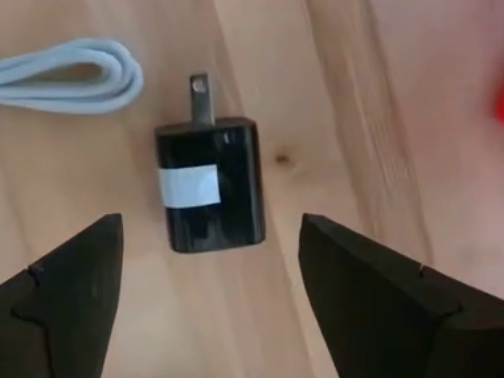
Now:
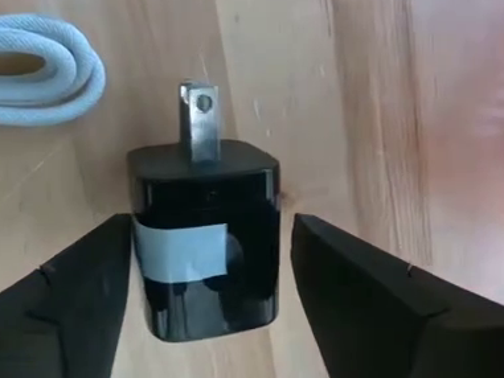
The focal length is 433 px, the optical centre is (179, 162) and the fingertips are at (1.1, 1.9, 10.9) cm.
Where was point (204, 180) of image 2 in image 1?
[199, 132]
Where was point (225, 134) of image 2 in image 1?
[234, 112]
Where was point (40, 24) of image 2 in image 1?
[97, 44]
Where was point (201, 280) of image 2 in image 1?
[201, 206]
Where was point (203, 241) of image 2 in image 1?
[200, 177]
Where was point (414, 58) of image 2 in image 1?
[382, 44]
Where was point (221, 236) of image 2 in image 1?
[213, 173]
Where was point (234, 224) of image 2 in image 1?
[223, 164]
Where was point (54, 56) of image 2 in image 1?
[108, 64]
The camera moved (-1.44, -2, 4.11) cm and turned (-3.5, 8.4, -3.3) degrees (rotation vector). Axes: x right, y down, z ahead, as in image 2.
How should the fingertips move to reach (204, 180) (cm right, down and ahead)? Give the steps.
Match in image 1: (199, 132)
Lens distortion: small
Without the rotation = (199, 132) rotated by (3.5, -8.4, 3.3) degrees = (138, 104)
Shift in y = 104 - 180 = -76 px
Pixels from centre = 104 - 162 = -58 px
Depth = (focal length * move down - pixels from centre * move ahead) / shift = (433 * (-2) - (-58) * 4.11) / (-76) = (-866 - (-238.38)) / (-76) = -627.62 / (-76) = 8.3 cm
Right of the camera = (x - centre x) * depth / focal length = (204 - 179) * 8.3 / 433 = 0.5 cm
Down from the camera = (y - centre y) * depth / focal length = (180 - 162) * 8.3 / 433 = 0.3 cm
From the fingertips = (right, down, depth) - fingertips = (0.5, 0.3, 8.3) - (1.1, 1.9, 10.9) = (-0.6, -1.6, -2.6) cm
Between the fingers? no
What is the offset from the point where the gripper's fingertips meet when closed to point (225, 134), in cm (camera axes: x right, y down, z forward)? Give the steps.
Match in image 1: (234, 112)
Lens distortion: small
Without the rotation = (234, 112) rotated by (3.5, -8.4, 3.3) degrees = (174, 87)
Shift in x = 174 - 225 = -51 px
Pixels from centre = 174 - 179 = -5 px
Depth = (focal length * move right - pixels from centre * move ahead) / shift = (433 * (-1.44) - (-5) * 4.11) / (-51) = (-623.52 - (-20.55)) / (-51) = -602.97 / (-51) = 11.8 cm
Right of the camera = (x - centre x) * depth / focal length = (225 - 179) * 11.8 / 433 = 1.3 cm
Down from the camera = (y - centre y) * depth / focal length = (134 - 162) * 11.8 / 433 = -0.8 cm
From the fingertips = (right, down, depth) - fingertips = (1.3, -0.8, 11.8) - (1.1, 1.9, 10.9) = (0.2, -2.7, 0.9) cm
Between the fingers? no
